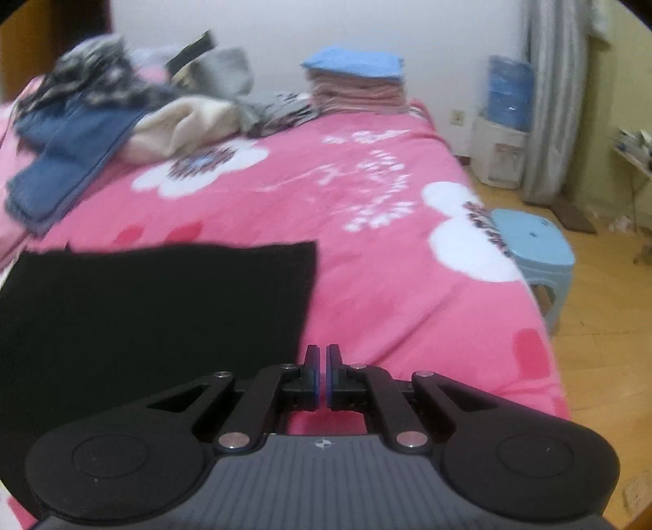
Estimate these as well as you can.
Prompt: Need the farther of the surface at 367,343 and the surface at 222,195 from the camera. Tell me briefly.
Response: My answer is the surface at 222,195.

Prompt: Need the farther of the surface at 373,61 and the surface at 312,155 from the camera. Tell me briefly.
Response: My answer is the surface at 373,61.

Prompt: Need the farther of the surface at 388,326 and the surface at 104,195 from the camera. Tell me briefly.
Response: My answer is the surface at 104,195.

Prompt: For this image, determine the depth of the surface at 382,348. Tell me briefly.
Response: Maybe 18.4 cm.

